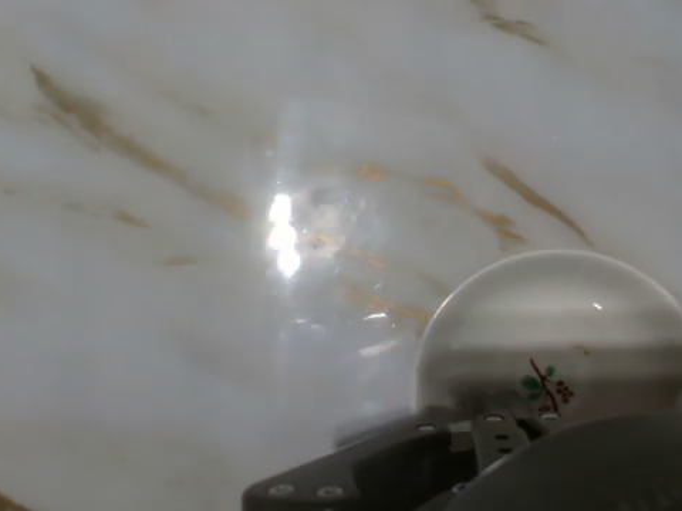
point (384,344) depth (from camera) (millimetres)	234
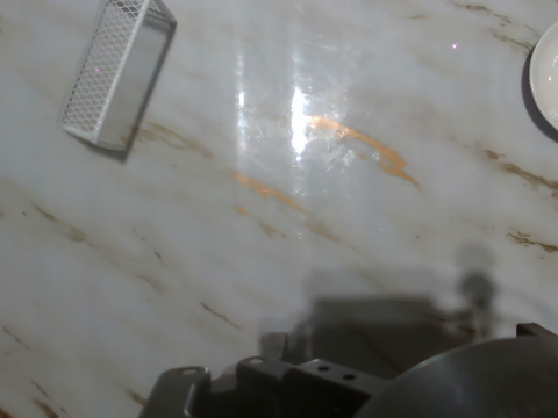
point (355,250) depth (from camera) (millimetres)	424
